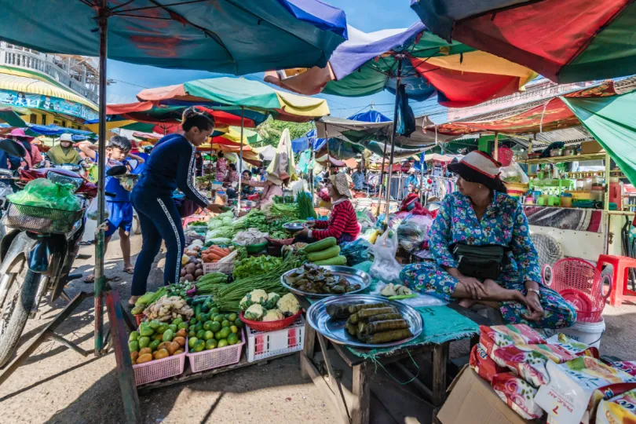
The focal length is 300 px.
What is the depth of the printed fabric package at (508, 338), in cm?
137.9
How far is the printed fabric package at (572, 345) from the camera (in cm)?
133.2
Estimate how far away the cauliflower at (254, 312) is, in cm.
243.9
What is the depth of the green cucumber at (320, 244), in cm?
338.5
